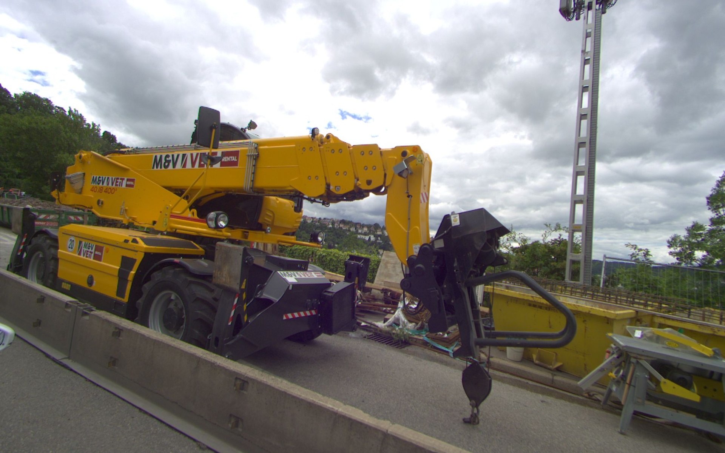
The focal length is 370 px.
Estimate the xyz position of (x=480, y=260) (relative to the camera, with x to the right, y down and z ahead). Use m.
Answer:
(1.03, 0.20, 3.28)

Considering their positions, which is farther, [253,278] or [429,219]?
[253,278]

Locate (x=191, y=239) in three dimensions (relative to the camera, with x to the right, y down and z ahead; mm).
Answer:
(-2358, 45, 5083)

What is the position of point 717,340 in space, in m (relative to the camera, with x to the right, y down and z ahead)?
(4.21, 1.20, 4.44)

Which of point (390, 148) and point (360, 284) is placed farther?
point (360, 284)

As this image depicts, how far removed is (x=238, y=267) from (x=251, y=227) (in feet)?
6.63

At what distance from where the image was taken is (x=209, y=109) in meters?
3.91

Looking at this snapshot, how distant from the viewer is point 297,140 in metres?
4.52

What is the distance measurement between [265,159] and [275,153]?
6.2 inches

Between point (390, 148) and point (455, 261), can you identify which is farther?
point (390, 148)

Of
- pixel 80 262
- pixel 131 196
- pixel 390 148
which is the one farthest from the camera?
pixel 131 196

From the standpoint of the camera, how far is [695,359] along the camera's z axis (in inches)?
152

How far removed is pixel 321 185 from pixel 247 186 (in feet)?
3.65

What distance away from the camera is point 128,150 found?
620 centimetres

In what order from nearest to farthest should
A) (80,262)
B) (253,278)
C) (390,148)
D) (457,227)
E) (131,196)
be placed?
(457,227) → (390,148) → (253,278) → (80,262) → (131,196)

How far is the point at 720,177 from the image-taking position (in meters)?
7.76

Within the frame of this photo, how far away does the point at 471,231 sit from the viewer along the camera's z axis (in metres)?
3.24

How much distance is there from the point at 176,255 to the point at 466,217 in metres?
3.27

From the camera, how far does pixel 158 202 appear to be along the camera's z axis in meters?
5.31

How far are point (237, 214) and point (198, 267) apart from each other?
1.72 metres

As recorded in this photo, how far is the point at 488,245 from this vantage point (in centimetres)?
328

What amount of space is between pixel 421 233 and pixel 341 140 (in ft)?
4.96

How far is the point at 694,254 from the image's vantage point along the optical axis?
27.3ft
